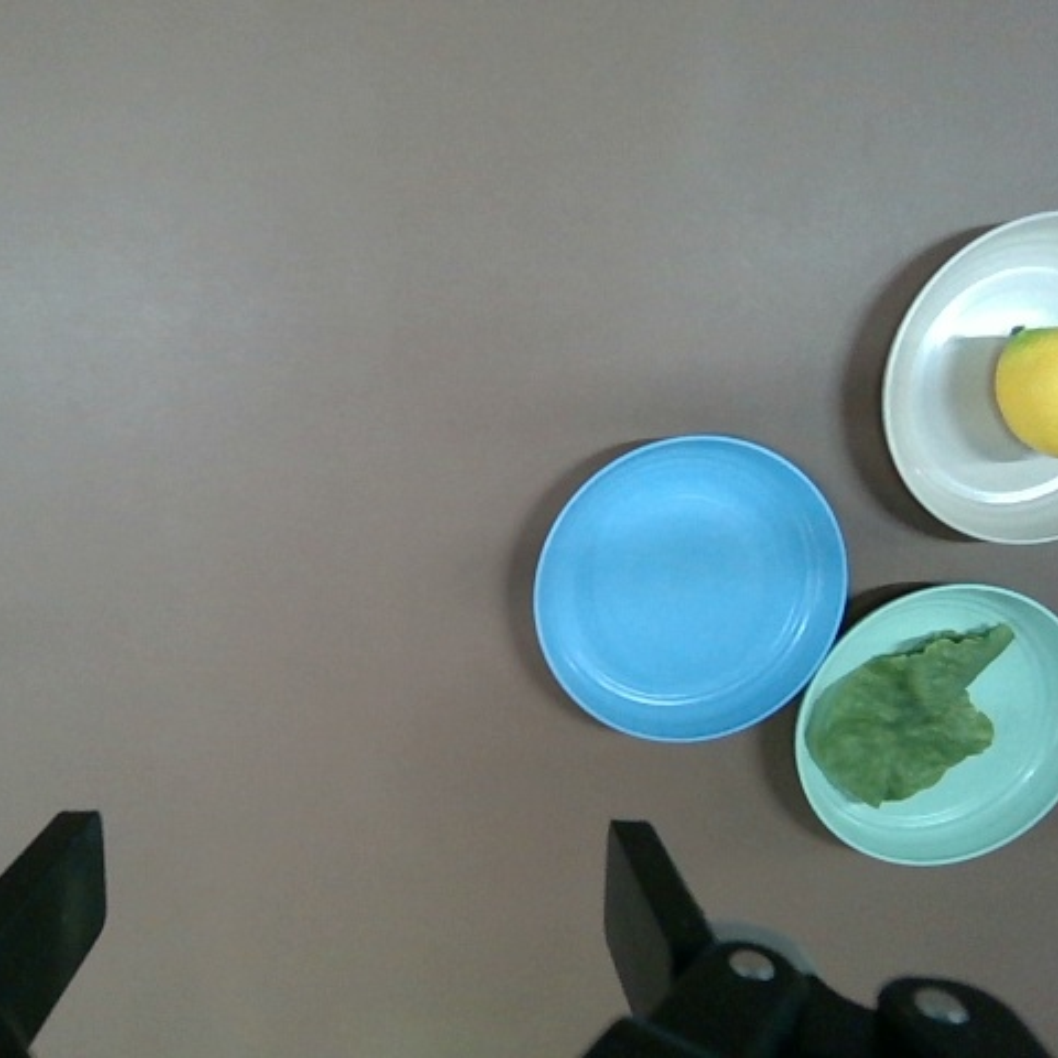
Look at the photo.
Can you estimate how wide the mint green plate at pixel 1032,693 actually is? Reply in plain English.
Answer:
The mint green plate at pixel 1032,693 is roughly 19.7 centimetres across.
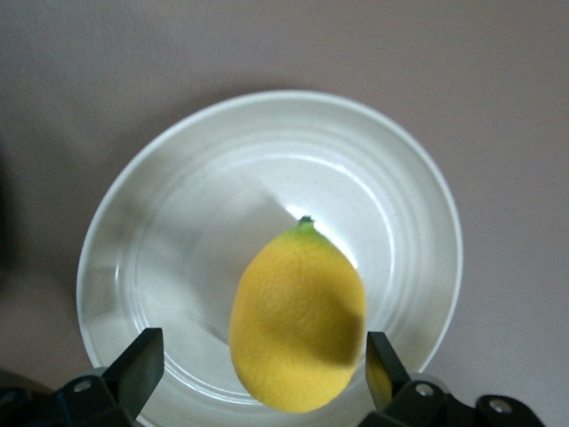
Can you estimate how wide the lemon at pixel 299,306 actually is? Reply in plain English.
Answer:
The lemon at pixel 299,306 is roughly 6.7 centimetres across.
